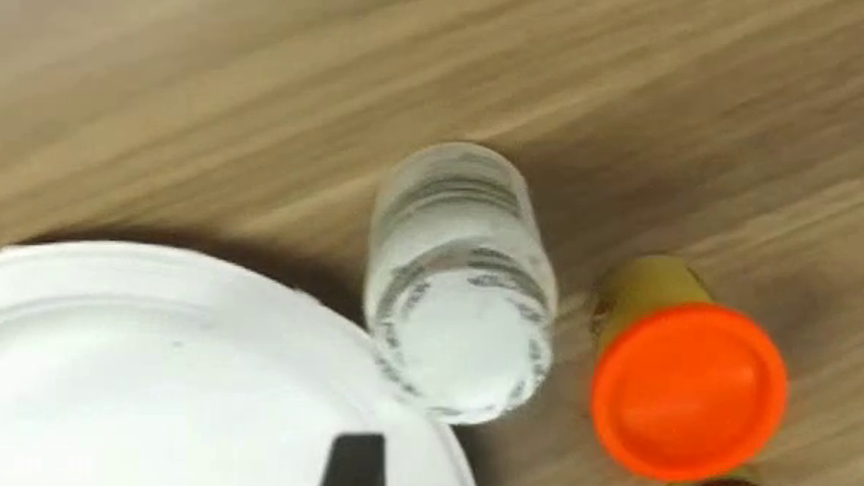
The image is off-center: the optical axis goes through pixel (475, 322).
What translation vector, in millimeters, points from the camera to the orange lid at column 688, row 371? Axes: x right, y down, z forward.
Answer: (56, 13, 282)
